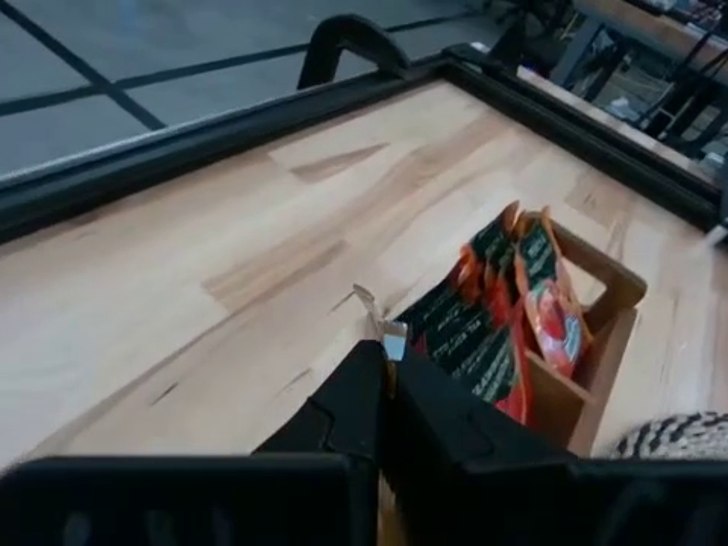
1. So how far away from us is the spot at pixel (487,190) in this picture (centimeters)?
Roughly 39.6 centimeters.
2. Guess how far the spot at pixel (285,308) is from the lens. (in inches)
Estimated at 9.5 inches.
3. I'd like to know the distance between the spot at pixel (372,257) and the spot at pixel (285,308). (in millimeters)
About 72 millimeters, straight-line.
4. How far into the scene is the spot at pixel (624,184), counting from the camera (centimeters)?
49.0 centimeters or so.
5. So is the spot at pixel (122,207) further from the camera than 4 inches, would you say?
yep
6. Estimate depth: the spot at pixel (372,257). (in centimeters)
The camera is 29.1 centimeters from the spot at pixel (372,257).
